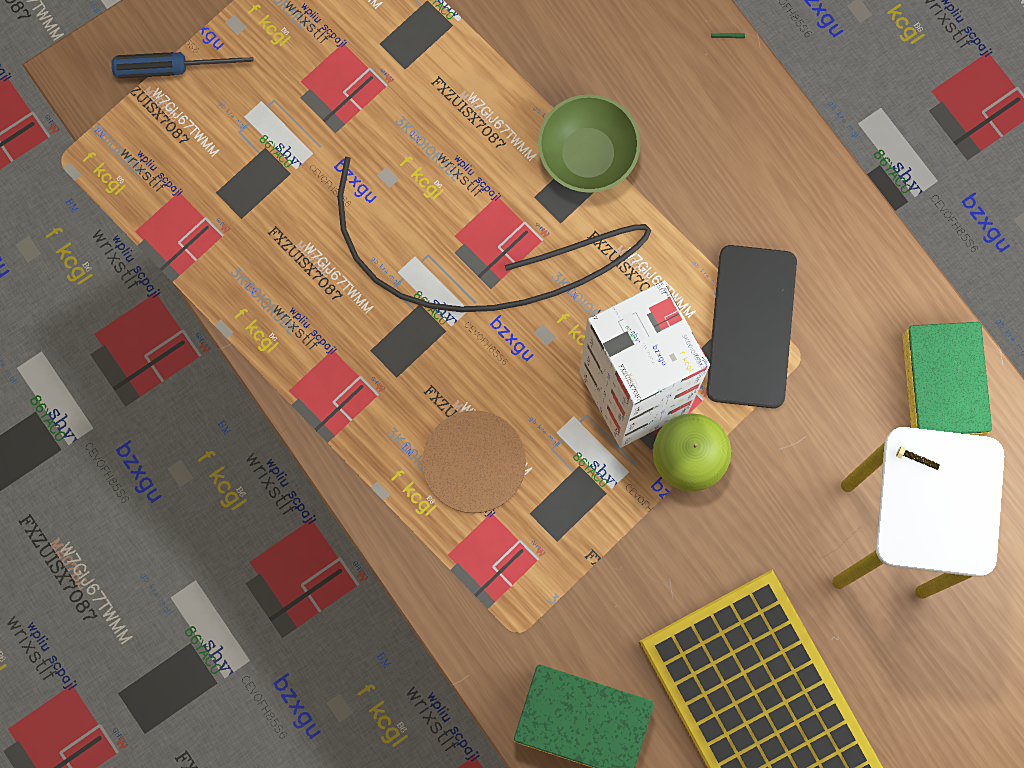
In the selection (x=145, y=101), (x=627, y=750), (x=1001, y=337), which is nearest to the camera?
(x=627, y=750)

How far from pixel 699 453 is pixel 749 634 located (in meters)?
0.162

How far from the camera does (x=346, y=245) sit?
5.887ft

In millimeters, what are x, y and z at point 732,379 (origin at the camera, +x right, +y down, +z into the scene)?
(193, -4, 1761)

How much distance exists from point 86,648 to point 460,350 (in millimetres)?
1059

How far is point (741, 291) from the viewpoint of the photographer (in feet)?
5.829

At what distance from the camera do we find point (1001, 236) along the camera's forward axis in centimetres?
272.9

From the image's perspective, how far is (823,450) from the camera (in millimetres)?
1758

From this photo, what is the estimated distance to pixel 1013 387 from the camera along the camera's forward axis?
1.769 metres

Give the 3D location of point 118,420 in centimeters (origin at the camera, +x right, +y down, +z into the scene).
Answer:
(-52.4, 4.9, 268.3)

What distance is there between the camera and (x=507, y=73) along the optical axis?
1.825m

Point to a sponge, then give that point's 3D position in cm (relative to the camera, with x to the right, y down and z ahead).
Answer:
(947, 378), at (37.5, -0.5, 173.6)

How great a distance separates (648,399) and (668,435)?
144 millimetres

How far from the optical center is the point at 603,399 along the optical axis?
1705 millimetres

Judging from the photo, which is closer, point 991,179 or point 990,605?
point 990,605

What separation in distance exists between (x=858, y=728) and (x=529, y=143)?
0.588 metres

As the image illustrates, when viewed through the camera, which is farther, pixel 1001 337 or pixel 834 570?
pixel 1001 337

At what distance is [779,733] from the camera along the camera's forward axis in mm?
1697
